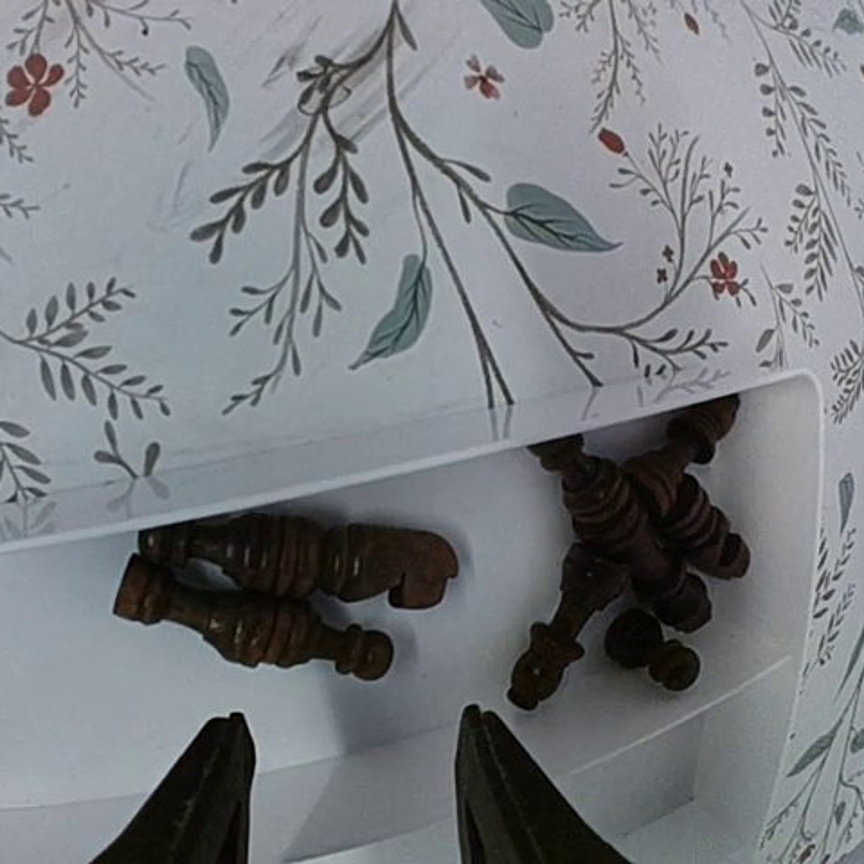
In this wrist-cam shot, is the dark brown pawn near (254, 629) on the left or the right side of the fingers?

The dark brown pawn near (254, 629)? left.

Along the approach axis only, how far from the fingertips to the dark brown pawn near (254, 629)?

27 mm ahead.

